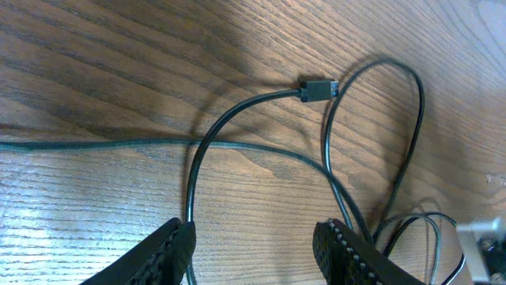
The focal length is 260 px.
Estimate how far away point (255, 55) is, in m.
0.17
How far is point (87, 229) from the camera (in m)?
0.13
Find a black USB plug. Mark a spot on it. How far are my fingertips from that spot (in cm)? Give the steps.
Where the fingertips would meet: at (252, 233), depth ~ 9.5 cm
Black USB plug: at (319, 90), depth ~ 19.1 cm
Ahead = object depth - fingertip depth = 19.1 - 9.5 = 9.6 cm
Right of the fingertips ~ 4.9 cm
Down from the fingertips ~ -7.2 cm
Straight-line distance = sqrt(ahead**2 + right**2 + down**2) = sqrt(9.6**2 + 4.9**2 + (-7.2)**2) = 13.0 cm
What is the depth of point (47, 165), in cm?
11.9
